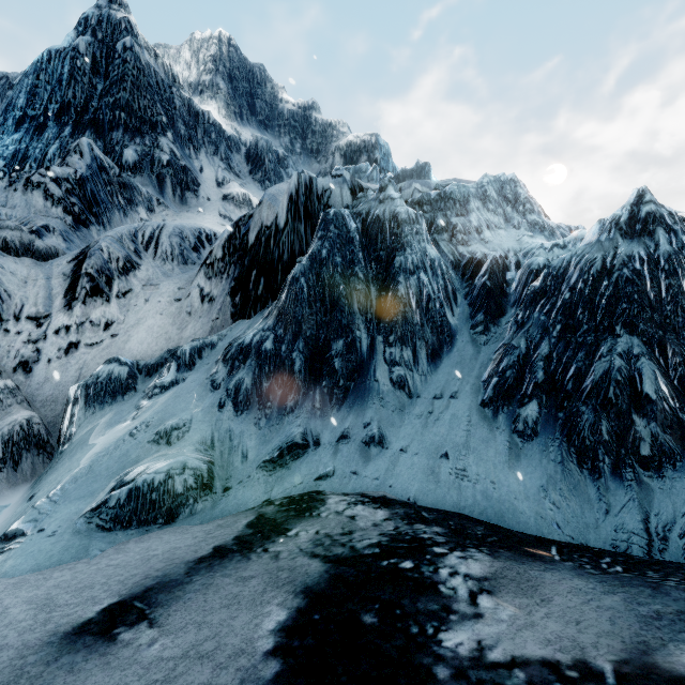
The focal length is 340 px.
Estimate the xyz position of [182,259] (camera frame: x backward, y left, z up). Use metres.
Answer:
(-7.81, 3.65, 1.89)

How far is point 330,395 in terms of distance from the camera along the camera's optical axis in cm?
418

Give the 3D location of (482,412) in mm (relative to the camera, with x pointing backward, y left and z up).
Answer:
(-3561, -1452, -729)

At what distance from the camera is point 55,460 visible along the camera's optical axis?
4.32 m

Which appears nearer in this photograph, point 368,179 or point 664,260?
point 664,260

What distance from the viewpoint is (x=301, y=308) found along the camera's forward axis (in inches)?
187

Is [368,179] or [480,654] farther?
[368,179]

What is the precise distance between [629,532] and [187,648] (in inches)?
111

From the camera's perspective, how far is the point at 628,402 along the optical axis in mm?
2861

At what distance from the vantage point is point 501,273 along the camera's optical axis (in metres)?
5.11

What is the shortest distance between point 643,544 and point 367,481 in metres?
2.00

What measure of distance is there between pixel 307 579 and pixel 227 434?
2.40 m

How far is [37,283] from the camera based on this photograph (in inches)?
234

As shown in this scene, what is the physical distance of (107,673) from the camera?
4.85ft

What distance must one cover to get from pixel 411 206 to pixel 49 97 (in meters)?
17.6

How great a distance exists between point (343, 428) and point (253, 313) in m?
2.88

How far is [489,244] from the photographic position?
595 cm

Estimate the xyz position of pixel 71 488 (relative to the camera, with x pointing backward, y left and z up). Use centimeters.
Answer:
(-326, 258, -139)

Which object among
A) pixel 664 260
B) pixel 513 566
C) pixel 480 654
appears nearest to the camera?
pixel 480 654

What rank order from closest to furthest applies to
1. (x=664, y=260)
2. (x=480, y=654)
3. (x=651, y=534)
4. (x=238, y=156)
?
(x=480, y=654), (x=651, y=534), (x=664, y=260), (x=238, y=156)

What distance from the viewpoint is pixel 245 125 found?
27.4m

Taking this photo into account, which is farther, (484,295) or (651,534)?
(484,295)

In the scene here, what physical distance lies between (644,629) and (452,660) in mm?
642
